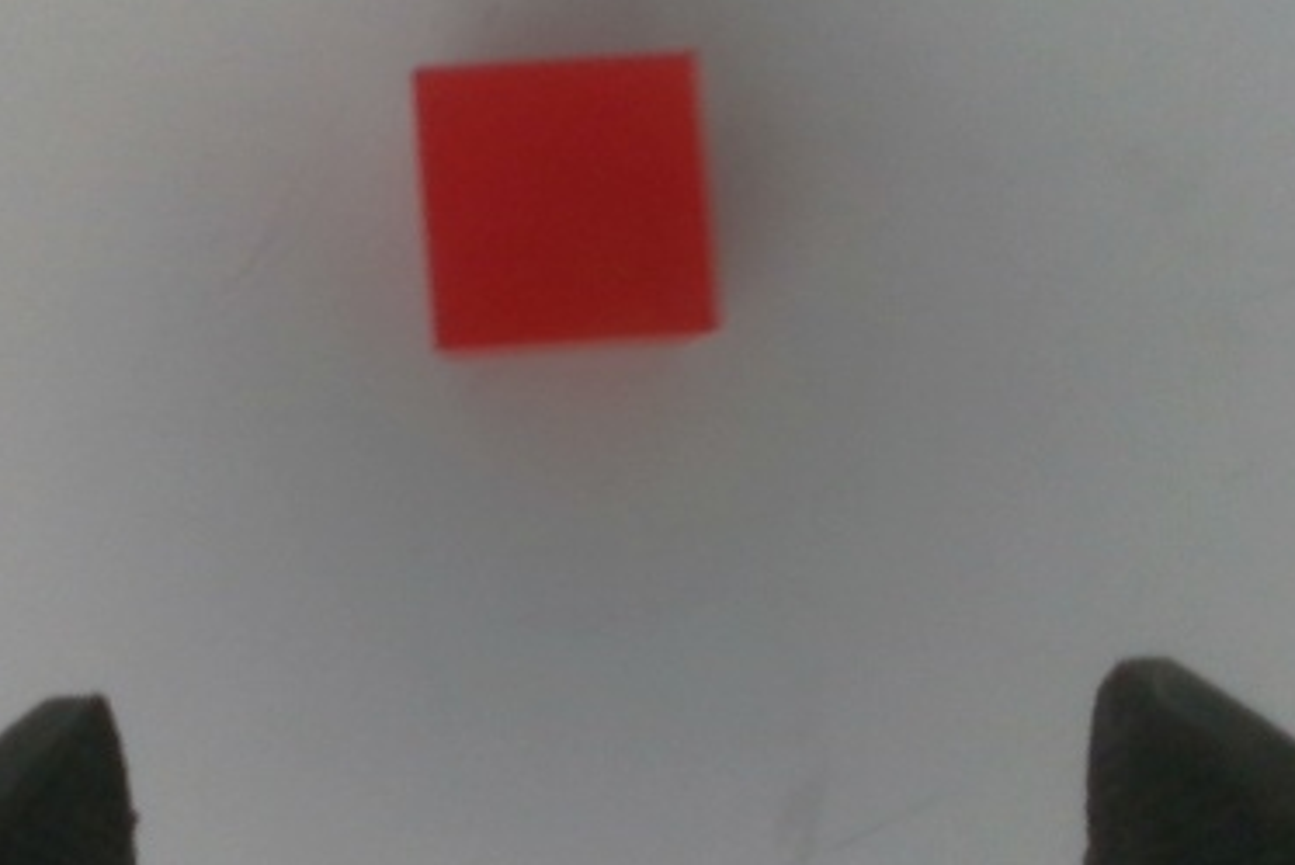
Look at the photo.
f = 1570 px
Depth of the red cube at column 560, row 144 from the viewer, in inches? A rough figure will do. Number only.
10
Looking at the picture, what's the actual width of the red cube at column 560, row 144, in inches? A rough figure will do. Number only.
2
